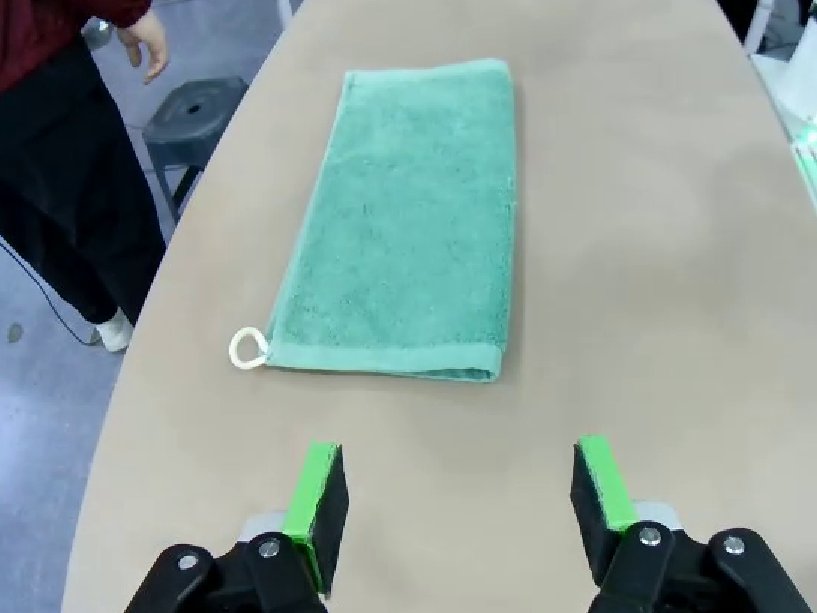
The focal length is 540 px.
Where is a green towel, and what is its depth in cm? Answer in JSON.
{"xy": [395, 288], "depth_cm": 40.2}
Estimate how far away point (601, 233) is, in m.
0.427
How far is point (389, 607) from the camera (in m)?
0.292
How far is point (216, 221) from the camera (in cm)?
44.6
